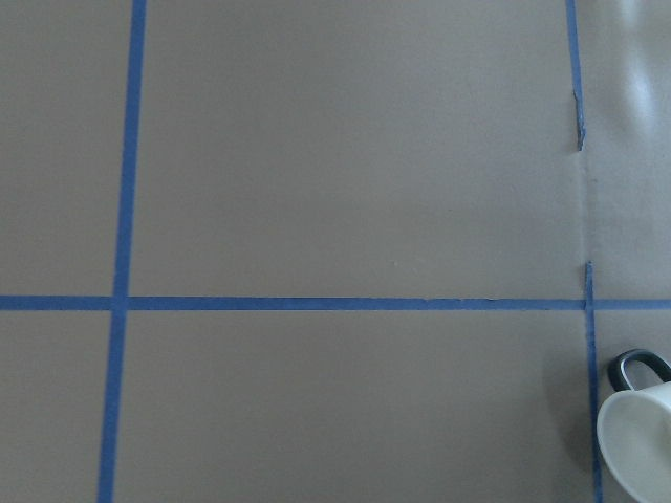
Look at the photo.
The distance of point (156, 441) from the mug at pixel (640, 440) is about 0.389 m.
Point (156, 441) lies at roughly 0.332 m from the camera.
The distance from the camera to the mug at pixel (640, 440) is 0.411 m.
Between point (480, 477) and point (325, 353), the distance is 0.167 m.
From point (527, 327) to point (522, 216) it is 0.099 m.
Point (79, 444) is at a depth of 0.318 m.
